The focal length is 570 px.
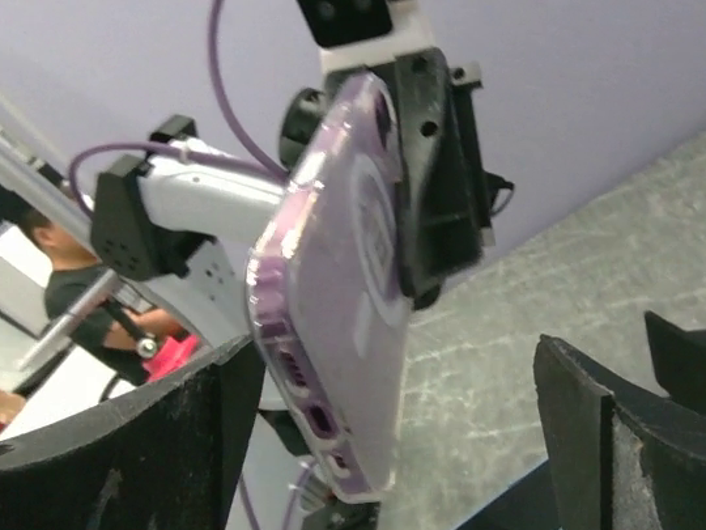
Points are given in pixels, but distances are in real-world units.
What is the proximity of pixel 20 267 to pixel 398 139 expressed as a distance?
3656 millimetres

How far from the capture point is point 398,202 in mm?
216

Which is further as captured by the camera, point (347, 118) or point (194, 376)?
point (347, 118)

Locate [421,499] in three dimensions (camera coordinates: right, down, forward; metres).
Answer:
(0.071, 0.241, 0.574)

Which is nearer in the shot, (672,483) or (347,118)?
(672,483)

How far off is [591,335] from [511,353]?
104 mm

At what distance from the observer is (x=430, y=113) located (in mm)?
242

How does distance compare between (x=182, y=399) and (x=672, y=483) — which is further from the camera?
(x=182, y=399)

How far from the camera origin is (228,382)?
12.2 cm

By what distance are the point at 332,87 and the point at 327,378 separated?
0.177m

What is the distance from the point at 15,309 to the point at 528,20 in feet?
11.203

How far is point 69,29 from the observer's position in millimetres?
804

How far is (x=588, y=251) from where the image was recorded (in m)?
0.670

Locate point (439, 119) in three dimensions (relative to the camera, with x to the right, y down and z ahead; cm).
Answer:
(3.7, -6.2, 24.0)

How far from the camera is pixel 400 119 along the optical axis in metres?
0.246

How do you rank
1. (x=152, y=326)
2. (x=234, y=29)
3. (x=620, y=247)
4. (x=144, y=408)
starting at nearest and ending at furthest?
1. (x=144, y=408)
2. (x=620, y=247)
3. (x=234, y=29)
4. (x=152, y=326)

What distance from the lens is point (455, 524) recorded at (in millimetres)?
515

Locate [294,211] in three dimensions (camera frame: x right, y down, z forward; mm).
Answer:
(-13, -12, 131)

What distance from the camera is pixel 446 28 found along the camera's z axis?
690mm

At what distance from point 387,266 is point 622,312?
1.489 ft

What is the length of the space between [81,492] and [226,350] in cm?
5.6

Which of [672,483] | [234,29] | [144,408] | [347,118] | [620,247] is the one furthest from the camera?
[234,29]

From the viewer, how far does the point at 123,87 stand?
0.829 meters
